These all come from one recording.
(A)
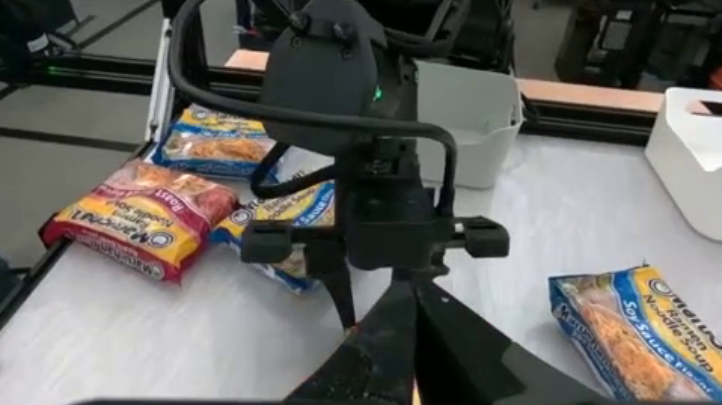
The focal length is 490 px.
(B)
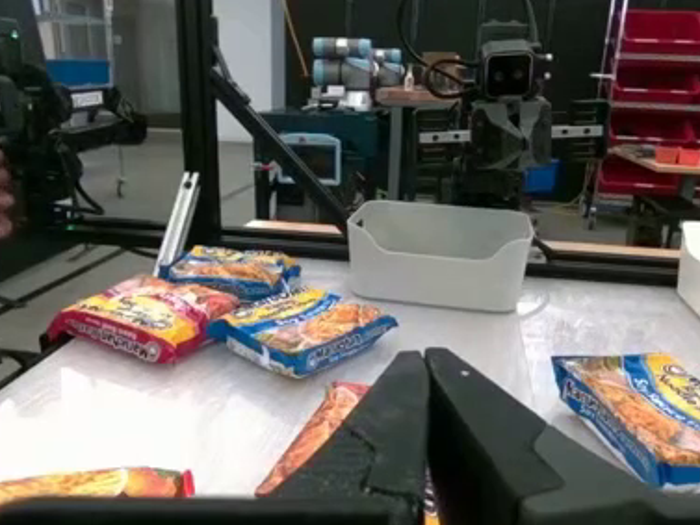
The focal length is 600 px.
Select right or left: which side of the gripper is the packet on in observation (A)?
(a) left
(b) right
b
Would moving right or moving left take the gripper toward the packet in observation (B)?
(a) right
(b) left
a
